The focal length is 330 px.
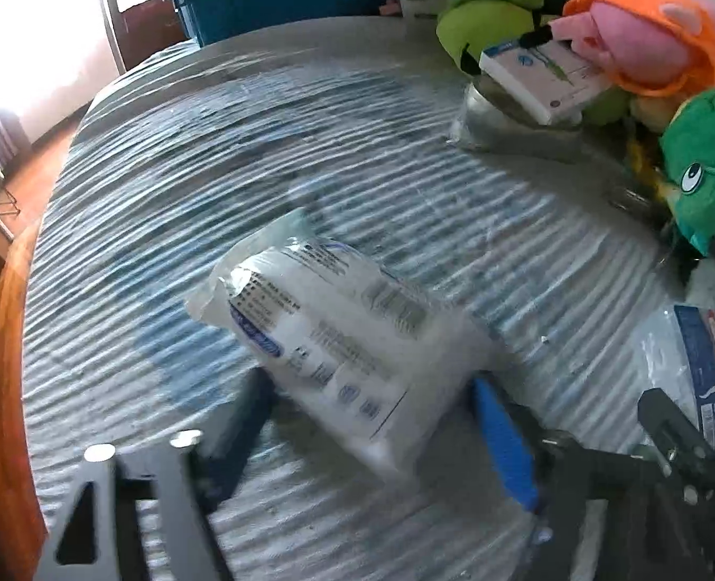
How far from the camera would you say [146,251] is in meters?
0.160

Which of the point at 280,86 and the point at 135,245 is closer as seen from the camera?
the point at 135,245

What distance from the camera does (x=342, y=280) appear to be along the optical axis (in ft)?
0.364

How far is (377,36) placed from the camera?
356 mm

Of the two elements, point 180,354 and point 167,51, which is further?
point 167,51

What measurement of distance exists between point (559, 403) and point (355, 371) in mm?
88

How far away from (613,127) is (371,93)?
25.9 centimetres

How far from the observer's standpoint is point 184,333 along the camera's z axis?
13.3cm

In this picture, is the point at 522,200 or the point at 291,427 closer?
the point at 291,427

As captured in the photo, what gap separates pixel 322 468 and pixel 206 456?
5.1 centimetres

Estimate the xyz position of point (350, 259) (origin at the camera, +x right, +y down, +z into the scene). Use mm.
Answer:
(-3, -11, 117)

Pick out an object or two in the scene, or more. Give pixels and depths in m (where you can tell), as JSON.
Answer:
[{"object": "ribbed table cover", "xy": [263, 141], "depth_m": 0.208}, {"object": "floss-pick box", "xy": [702, 369]}, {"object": "white sealed packet", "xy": [337, 331], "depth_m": 0.104}]

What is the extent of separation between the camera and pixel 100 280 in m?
0.150

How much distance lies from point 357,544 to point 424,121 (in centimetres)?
26.1

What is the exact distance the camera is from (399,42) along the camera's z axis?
1.123 ft

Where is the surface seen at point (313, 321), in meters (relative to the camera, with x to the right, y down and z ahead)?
(-0.014, 0.010, 0.105)

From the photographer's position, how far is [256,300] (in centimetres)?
10.6

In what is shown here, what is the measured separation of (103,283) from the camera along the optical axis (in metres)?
0.149
